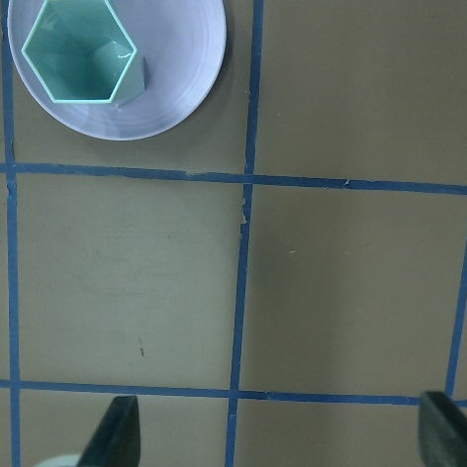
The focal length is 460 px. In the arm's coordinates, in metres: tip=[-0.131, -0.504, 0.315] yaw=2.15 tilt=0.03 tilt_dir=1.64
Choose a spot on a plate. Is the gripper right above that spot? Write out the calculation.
Plate: at (180, 84)
Where the gripper would land: (246, 254)
Error right in the picture ~ -0.060 m
Error up in the picture ~ 0.173 m
Picture right, in the arm's axes = (cos(yaw), sin(yaw)) = (cos(2.15), sin(2.15)) = (-0.547, 0.837)
Picture up, in the arm's axes = (-sin(yaw), cos(yaw)) = (-0.837, -0.547)
Move = error right * picture right + error up * picture up = -0.060 * (-0.547, 0.837) + 0.173 * (-0.837, -0.547) = (-0.112, -0.145) m
New position = tip + move = (-0.131, -0.504) + (-0.112, -0.145) = (-0.243, -0.649) m
Distance to move = sqrt((-0.112)**2 + (-0.145)**2) = 0.183 m
Lined up (within 0.02 m)? 0.183 >= 0.02, so no
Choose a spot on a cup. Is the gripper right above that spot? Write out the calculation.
Cup: at (78, 50)
Where the gripper would land: (246, 254)
Error right in the picture ~ -0.149 m
Error up in the picture ~ 0.199 m
Picture right, in the arm's axes = (cos(yaw), sin(yaw)) = (cos(2.15), sin(2.15)) = (-0.547, 0.837)
Picture up, in the arm's axes = (-sin(yaw), cos(yaw)) = (-0.837, -0.547)
Move = error right * picture right + error up * picture up = -0.149 * (-0.547, 0.837) + 0.199 * (-0.837, -0.547) = (-0.085, -0.234) m
New position = tip + move = (-0.131, -0.504) + (-0.085, -0.234) = (-0.216, -0.738) m
Distance to move = sqrt((-0.085)**2 + (-0.234)**2) = 0.249 m
Lined up (within 0.02 m)? 0.249 >= 0.02, so no
